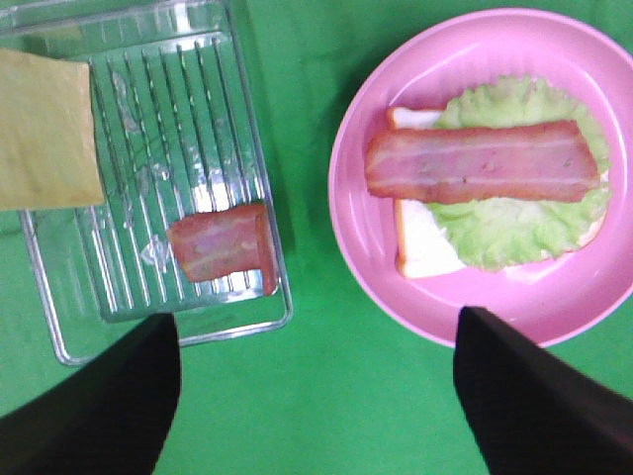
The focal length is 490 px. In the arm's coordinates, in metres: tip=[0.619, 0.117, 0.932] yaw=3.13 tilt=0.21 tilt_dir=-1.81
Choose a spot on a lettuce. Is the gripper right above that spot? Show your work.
Lettuce: pixel (496, 233)
Where the gripper would land: (293, 214)
Gap right in the picture ≈ 0.123 m
Gap up in the picture ≈ -0.005 m
Picture right, in the arm's axes = (cos(yaw), sin(yaw)) = (cos(3.13), sin(3.13)) = (-1.000, 0.012)
Picture up, in the arm's axes = (-sin(yaw), cos(yaw)) = (-0.012, -1.000)
Move = gap right × picture right + gap up × picture up = 0.123 × (-1.000, 0.012) + (-0.005) × (-0.012, -1.000) = (-0.123, 0.006) m
Goal = tip + move = (0.619, 0.117) + (-0.123, 0.006) = (0.496, 0.123) m
Length of the move = √((-0.123)² + 0.006²) = 0.123 m
Lined up (within 0.02 m)? 0.123 ≥ 0.02, so no
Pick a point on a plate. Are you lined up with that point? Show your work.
Plate: pixel (550, 299)
Where the gripper would land: (293, 214)
Gap right in the picture ≈ 0.170 m
Gap up in the picture ≈ -0.051 m
Picture right, in the arm's axes = (cos(yaw), sin(yaw)) = (cos(3.13), sin(3.13)) = (-1.000, 0.012)
Picture up, in the arm's axes = (-sin(yaw), cos(yaw)) = (-0.012, -1.000)
Move = gap right × picture right + gap up × picture up = 0.170 × (-1.000, 0.012) + (-0.051) × (-0.012, -1.000) = (-0.169, 0.053) m
Goal = tip + move = (0.619, 0.117) + (-0.169, 0.053) = (0.450, 0.170) m
Length of the move = √((-0.169)² + 0.053²) = 0.177 m
Lined up (within 0.02 m)? 0.177 ≥ 0.02, so no
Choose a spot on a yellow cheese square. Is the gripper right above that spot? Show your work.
Yellow cheese square: pixel (49, 170)
Where the gripper would land: (293, 214)
Gap right in the picture ≈ -0.137 m
Gap up in the picture ≈ 0.028 m
Picture right, in the arm's axes = (cos(yaw), sin(yaw)) = (cos(3.13), sin(3.13)) = (-1.000, 0.012)
Picture up, in the arm's axes = (-sin(yaw), cos(yaw)) = (-0.012, -1.000)
Move = gap right × picture right + gap up × picture up = -0.137 × (-1.000, 0.012) + 0.028 × (-0.012, -1.000) = (0.137, -0.030) m
Goal = tip + move = (0.619, 0.117) + (0.137, -0.030) = (0.756, 0.087) m
Length of the move = √(0.137² + (-0.030)²) = 0.140 m
Lined up (within 0.02 m)? 0.140 ≥ 0.02, so no
